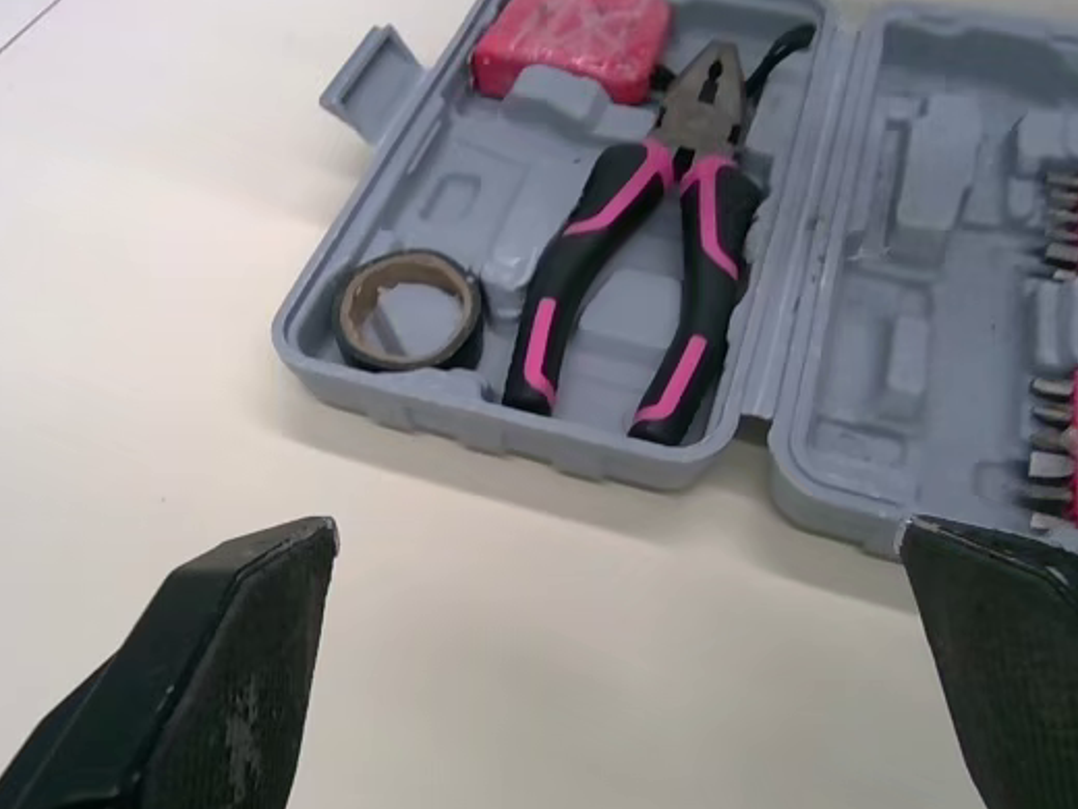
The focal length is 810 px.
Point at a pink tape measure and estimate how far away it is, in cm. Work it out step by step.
Position in the image: (569, 28)
Opposite edges: (487, 31), (665, 39)
Span in pixels = √((665 - 487)² + (39 - 31)²) = 178 px
Real span ≈ 6.0 cm
Depth = focal length · real span / span in pixels = 810 · 6.0 / 178 = 27.3 cm
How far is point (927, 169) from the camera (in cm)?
23.1
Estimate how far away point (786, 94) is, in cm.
25.6
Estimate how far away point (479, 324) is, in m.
0.214
